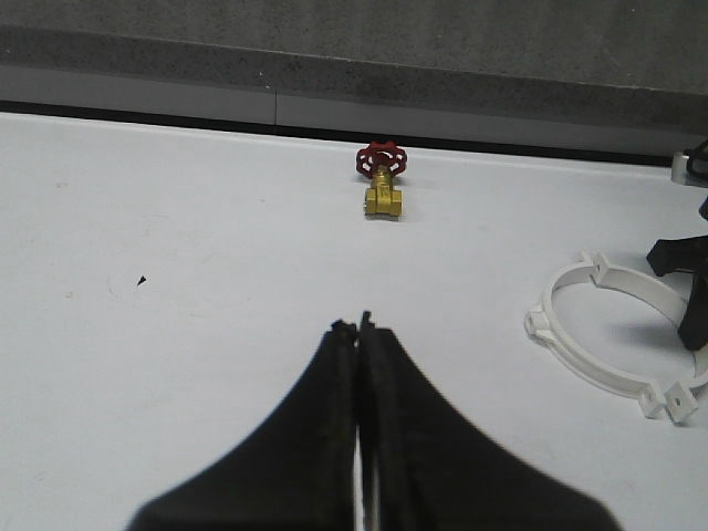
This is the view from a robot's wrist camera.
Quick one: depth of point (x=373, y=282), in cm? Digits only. 46.0
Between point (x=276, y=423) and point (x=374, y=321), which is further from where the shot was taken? point (x=374, y=321)
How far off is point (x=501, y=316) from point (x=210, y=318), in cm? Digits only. 23.2
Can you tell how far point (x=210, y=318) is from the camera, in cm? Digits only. 41.2
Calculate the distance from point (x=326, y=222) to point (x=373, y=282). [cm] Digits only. 8.5
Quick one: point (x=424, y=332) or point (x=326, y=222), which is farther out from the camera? point (x=326, y=222)
